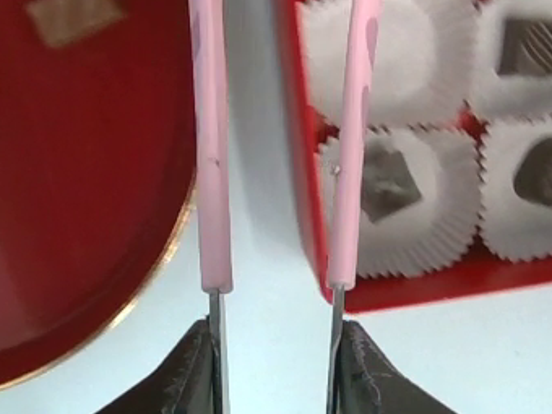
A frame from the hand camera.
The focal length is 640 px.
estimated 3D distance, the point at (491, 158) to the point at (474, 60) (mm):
46
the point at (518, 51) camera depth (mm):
290
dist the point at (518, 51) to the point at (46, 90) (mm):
214
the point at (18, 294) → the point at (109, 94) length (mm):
109
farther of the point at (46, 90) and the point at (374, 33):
point at (46, 90)
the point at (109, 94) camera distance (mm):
291
